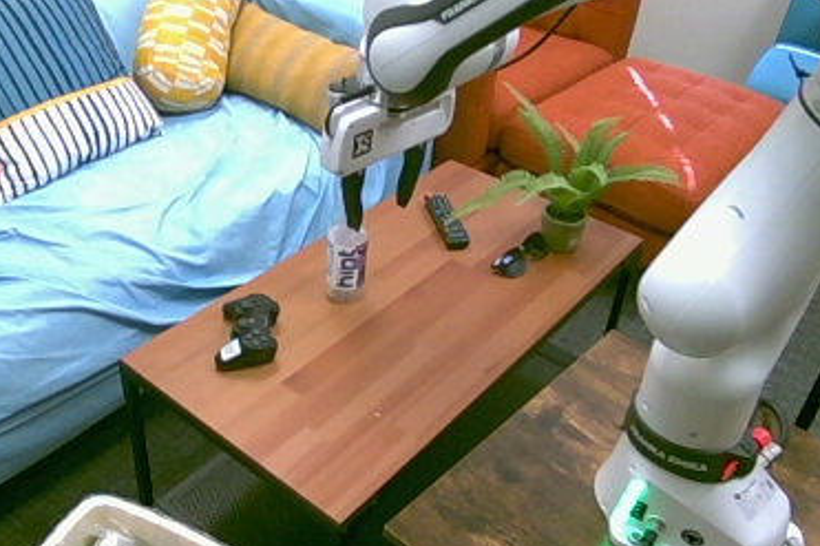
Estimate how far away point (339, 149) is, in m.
0.991
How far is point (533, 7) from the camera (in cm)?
75.1
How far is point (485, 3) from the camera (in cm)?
77.4
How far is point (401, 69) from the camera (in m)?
0.841
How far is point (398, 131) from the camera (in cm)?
104.6
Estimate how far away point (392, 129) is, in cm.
103.6
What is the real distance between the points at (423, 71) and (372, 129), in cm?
18.6
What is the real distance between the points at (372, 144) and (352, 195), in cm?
7.5
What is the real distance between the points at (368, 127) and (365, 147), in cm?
2.4
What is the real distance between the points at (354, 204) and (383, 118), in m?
0.118
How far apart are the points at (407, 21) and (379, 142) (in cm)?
22.1
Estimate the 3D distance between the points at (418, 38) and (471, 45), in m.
0.053
